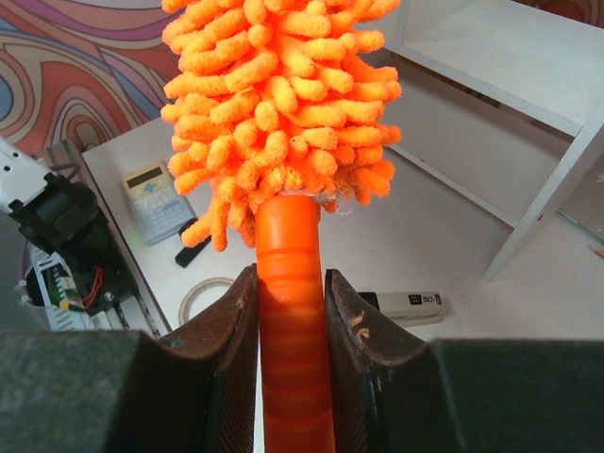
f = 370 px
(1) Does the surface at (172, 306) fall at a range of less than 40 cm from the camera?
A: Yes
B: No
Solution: B
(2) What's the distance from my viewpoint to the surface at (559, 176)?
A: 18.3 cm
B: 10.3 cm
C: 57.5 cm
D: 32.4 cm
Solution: D
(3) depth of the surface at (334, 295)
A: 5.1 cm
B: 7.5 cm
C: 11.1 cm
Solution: C
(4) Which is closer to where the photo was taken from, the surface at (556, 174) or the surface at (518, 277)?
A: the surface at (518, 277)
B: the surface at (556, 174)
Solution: B
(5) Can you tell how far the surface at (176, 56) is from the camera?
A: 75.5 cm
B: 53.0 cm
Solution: A
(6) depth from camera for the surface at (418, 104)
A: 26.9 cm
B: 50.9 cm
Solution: B
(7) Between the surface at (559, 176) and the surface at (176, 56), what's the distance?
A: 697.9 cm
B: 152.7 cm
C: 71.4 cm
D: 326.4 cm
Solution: C
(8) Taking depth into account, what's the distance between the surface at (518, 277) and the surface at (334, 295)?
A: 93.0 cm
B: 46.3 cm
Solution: B
